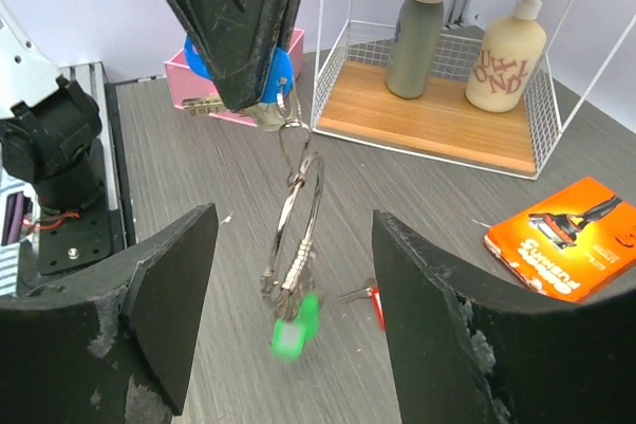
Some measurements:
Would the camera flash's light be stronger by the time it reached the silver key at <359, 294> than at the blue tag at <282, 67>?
no
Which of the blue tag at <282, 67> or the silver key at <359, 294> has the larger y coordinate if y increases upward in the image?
the blue tag
